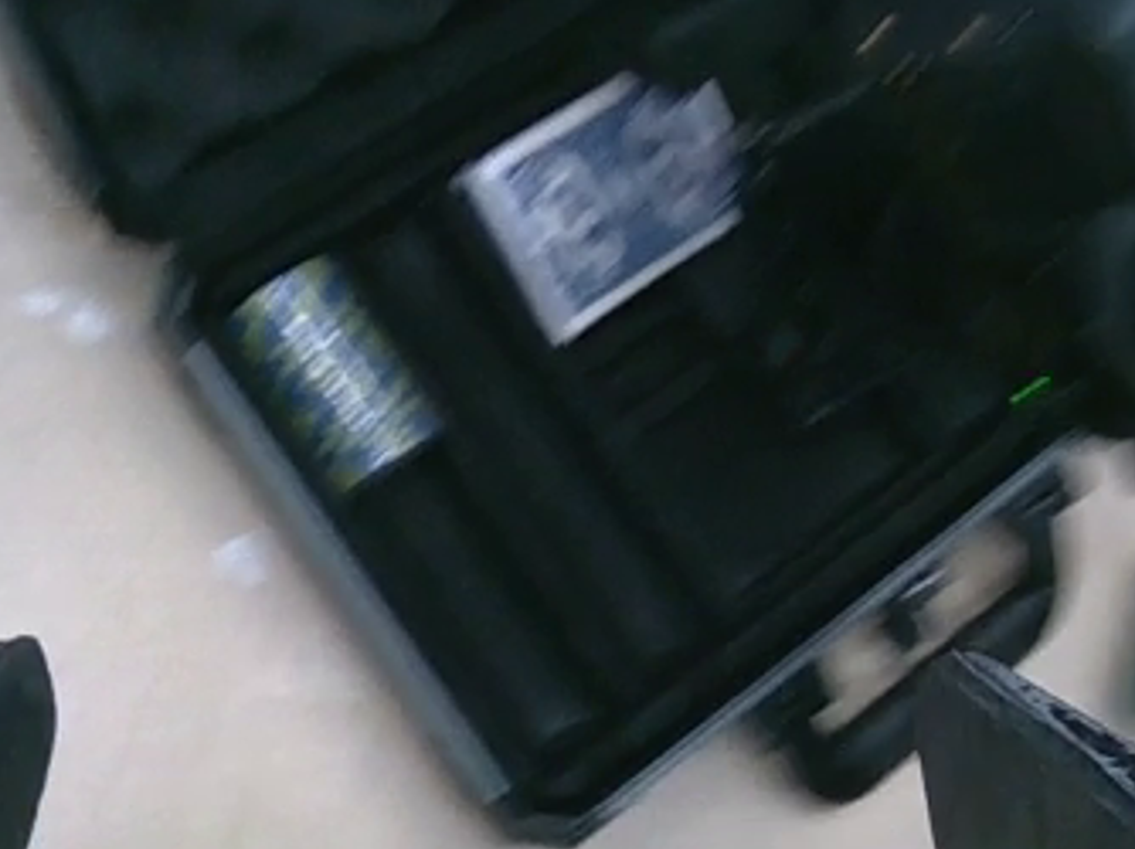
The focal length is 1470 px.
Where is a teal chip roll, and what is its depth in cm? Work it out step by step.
Pixel: (341, 392)
Endpoints: (266, 283), (388, 463)
Size in pixels = sqrt((388 - 266)^2 + (463 - 283)^2) = 217 px
Actual size ≈ 6.7 cm
Distance = focal length * actual size / size in pixels = 1470 * 6.7 / 217 = 45.4 cm
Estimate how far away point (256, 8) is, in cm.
42.7
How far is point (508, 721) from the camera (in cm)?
46.2
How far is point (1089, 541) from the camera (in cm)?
56.4
